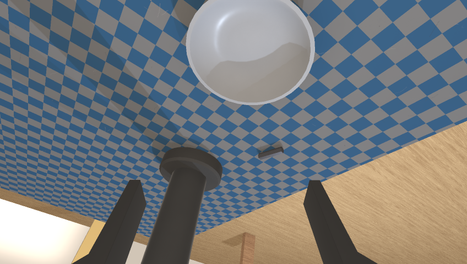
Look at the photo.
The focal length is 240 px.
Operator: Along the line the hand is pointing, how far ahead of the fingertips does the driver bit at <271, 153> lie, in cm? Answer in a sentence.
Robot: Only counting the approach direction, the driver bit at <271, 153> is forward of the fingertip plane by 15.0 centimeters.
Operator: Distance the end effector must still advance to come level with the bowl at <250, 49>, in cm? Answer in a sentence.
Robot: Moving straight along its axis, the tool tip reaches the level of the bowl at <250, 49> after 12.0 centimeters.
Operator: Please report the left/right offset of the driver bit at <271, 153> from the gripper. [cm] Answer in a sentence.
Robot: To be in line with the driver bit at <271, 153>, the fingertips should slide 5.4 centimeters right.
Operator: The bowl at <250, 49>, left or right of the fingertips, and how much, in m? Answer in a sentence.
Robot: For the fingers to line up with the bowl at <250, 49>, the hand should shift 0.021 meters right.
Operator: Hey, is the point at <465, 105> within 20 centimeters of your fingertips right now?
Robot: No
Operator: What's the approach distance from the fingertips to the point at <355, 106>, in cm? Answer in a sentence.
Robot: Ignoring sideways offset, the point at <355, 106> is ahead of the fingertips along the gripper's axis by 12.3 centimeters.
